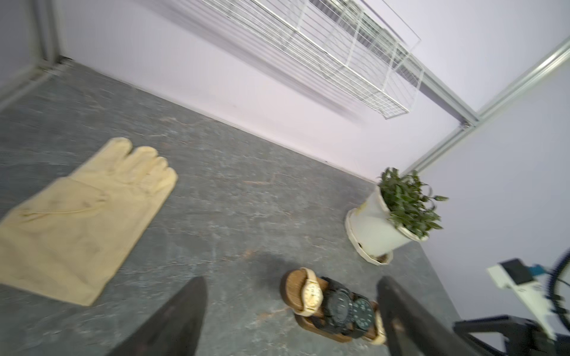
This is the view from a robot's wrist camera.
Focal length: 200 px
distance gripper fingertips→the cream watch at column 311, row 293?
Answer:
229 millimeters.
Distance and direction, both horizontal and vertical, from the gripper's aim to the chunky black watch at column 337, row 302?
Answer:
74 millimeters right; 203 millimeters down.
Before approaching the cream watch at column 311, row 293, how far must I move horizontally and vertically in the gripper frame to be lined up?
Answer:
36 millimeters right; 188 millimeters down.
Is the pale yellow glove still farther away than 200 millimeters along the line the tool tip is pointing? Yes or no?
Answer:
No.
